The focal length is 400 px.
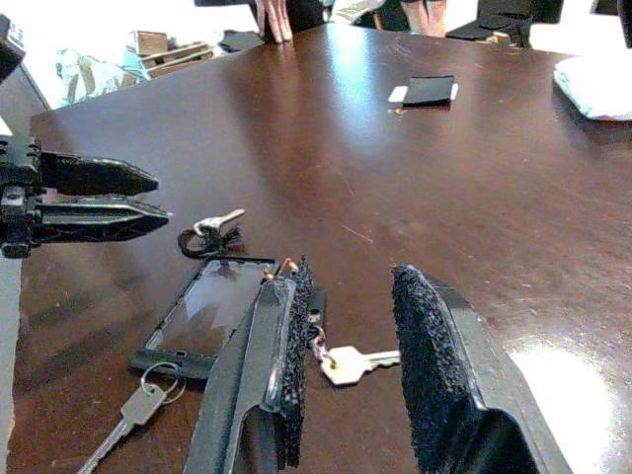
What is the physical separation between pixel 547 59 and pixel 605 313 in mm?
407

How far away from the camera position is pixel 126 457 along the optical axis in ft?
0.607

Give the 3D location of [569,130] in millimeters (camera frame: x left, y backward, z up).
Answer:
(-221, -351, 88)

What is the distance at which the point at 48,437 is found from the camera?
20.0 cm

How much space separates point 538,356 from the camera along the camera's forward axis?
0.615 ft

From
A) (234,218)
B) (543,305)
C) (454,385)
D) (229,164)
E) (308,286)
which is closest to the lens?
(454,385)

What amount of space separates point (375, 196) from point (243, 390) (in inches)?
10.69

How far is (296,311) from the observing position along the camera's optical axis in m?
0.086

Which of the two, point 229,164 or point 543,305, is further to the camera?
point 229,164

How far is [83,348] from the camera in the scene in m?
0.247

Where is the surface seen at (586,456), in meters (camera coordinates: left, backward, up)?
(-0.102, -0.152, -0.085)

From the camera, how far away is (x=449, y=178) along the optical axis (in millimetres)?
327

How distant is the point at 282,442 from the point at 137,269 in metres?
0.266

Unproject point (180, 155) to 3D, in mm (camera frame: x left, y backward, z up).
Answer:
(158, -467, 88)

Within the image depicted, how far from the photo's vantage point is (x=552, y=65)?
1.544ft

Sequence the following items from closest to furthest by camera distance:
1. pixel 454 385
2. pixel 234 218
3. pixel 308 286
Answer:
pixel 454 385 < pixel 308 286 < pixel 234 218

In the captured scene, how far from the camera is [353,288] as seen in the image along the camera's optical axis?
245 mm

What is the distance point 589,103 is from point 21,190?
0.428 metres

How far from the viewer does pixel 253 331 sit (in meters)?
0.079

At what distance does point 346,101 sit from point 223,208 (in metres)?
0.247

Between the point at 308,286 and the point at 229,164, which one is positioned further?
the point at 229,164

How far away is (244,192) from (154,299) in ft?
0.441

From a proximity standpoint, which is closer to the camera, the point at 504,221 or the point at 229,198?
the point at 504,221
